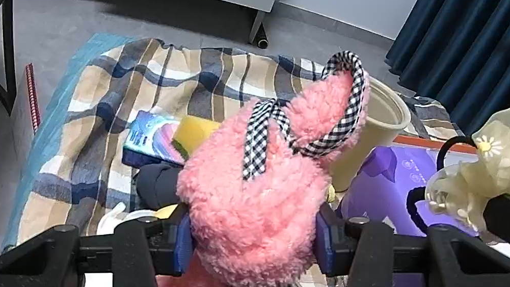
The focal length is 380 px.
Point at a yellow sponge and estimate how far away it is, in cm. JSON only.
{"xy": [193, 130], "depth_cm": 28.3}
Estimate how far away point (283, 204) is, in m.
0.13
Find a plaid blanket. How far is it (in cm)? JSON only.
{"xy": [142, 75], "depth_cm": 43.3}
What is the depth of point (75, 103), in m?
0.37
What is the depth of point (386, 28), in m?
1.92
